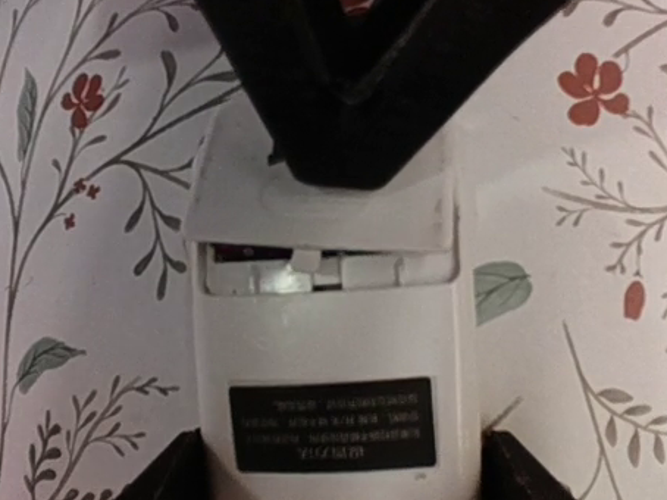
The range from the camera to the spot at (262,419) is 88 mm.
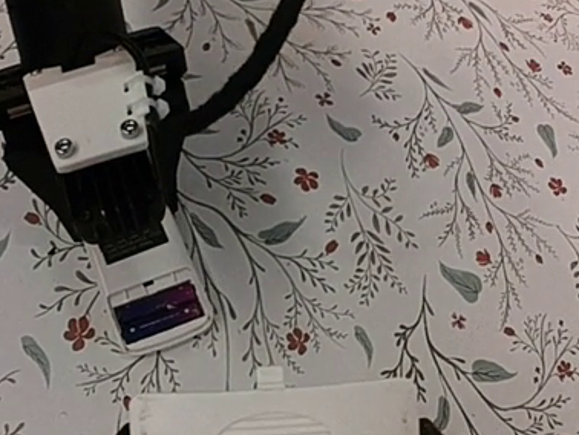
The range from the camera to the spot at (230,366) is 279 mm.
